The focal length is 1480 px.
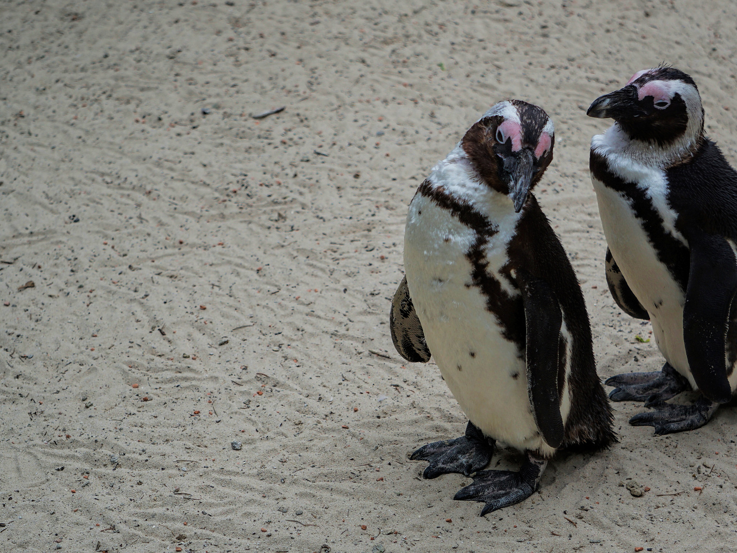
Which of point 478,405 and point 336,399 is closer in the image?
point 478,405

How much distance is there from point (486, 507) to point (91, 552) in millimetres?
1654

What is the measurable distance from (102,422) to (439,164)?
8.81 feet

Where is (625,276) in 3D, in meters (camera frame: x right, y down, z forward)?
(1.22, 0.00, 7.03)

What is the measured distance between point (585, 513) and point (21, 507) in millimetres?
2462

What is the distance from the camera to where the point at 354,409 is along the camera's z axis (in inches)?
306

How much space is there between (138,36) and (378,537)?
9983mm

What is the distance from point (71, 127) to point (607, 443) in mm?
7325

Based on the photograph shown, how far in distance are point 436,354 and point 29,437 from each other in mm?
2309

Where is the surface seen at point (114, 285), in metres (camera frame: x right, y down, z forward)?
(-1.65, 0.06, 9.66)

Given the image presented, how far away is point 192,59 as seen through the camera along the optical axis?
1445 cm

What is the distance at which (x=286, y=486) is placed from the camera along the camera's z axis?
672 cm

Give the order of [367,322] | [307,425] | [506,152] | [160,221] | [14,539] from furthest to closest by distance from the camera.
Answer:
[160,221]
[367,322]
[307,425]
[14,539]
[506,152]

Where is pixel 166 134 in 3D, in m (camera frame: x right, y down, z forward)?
(-1.71, -1.21, 12.62)

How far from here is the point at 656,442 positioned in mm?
7150

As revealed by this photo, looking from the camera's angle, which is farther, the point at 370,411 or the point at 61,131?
the point at 61,131

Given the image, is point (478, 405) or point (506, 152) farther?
point (478, 405)

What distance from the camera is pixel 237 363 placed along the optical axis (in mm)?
8412

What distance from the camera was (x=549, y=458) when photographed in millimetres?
6581

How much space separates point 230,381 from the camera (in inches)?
321

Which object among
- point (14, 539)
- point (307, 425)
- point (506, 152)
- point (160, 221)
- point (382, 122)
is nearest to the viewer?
point (506, 152)

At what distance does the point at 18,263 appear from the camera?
1003cm

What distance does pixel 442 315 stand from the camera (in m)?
5.98
